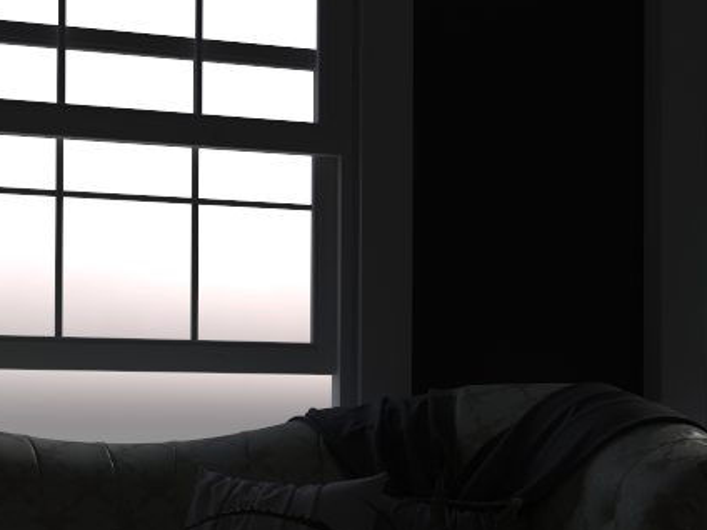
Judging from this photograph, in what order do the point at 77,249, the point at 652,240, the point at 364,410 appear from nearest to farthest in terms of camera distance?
the point at 364,410
the point at 77,249
the point at 652,240

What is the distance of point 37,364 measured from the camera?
462 cm

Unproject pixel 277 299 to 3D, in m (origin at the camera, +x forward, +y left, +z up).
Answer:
(4.89, 0.25, -0.11)

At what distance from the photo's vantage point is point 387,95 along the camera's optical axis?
16.3 ft

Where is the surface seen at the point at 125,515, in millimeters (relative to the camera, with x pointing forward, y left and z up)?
(4012, 621, -684)

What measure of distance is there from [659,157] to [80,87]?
2.01 m

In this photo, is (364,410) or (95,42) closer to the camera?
(364,410)

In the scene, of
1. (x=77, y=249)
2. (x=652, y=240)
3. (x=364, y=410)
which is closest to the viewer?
(x=364, y=410)

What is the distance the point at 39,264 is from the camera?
4680 mm

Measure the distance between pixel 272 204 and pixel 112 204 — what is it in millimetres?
519

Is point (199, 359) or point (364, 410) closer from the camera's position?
point (364, 410)

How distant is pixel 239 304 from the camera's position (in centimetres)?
486

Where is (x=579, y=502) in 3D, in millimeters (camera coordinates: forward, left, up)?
(3803, -590, -619)

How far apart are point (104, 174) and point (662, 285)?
1958mm

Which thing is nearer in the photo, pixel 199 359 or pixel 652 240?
pixel 199 359

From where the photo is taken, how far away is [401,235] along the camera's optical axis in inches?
194

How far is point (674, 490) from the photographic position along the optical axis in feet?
11.3

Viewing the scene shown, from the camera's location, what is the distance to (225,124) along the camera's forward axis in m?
4.82

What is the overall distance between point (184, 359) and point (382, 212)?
2.66 feet

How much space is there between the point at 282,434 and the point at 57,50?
1.41 m

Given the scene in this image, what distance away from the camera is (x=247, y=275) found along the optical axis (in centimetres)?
487

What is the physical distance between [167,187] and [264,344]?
1.93 feet

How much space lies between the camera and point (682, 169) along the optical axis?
5267 mm
